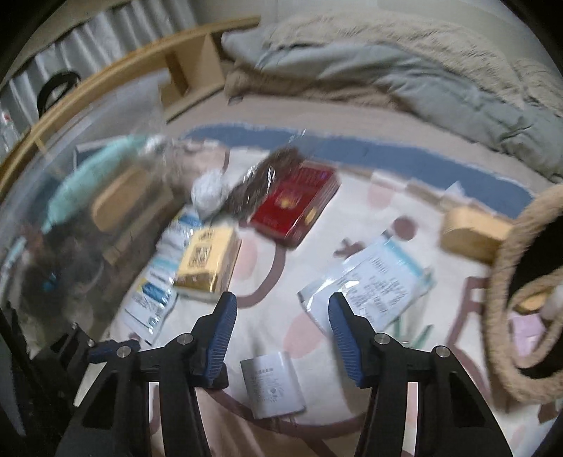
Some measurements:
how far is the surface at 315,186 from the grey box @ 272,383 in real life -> 177 mm
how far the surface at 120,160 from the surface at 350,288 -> 250 mm
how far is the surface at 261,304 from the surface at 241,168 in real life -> 190 mm
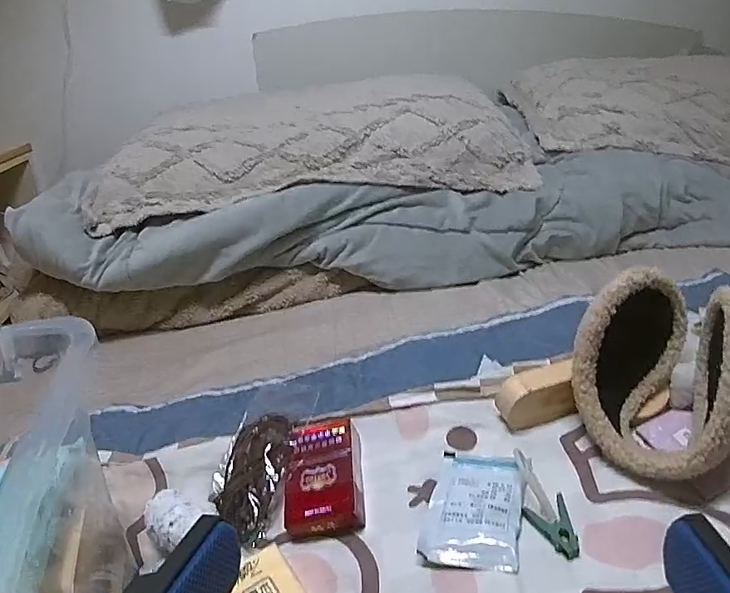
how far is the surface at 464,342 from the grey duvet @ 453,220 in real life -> 228 mm
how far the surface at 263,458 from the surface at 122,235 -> 453 mm
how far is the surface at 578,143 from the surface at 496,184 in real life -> 173 mm
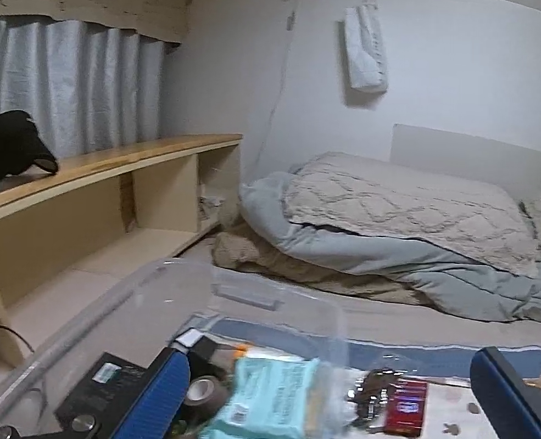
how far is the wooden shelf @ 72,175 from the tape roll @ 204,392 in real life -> 442 mm
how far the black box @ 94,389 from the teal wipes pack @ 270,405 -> 176 mm
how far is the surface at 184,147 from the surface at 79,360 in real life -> 703 mm
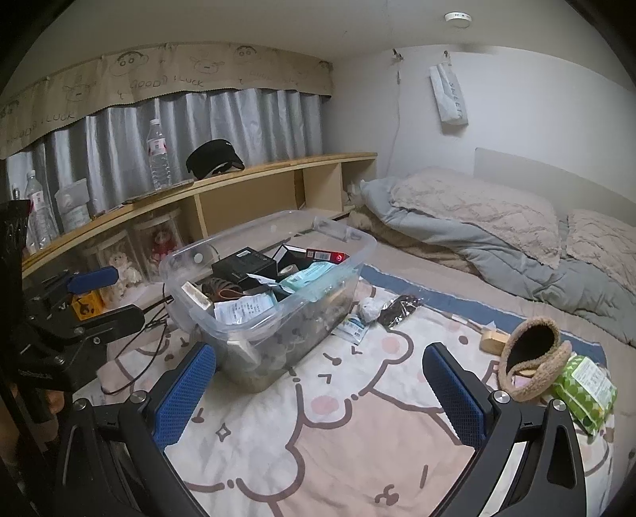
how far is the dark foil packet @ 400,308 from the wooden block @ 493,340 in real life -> 233 mm
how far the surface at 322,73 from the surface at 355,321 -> 1423 mm
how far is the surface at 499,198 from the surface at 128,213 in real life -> 1171 mm
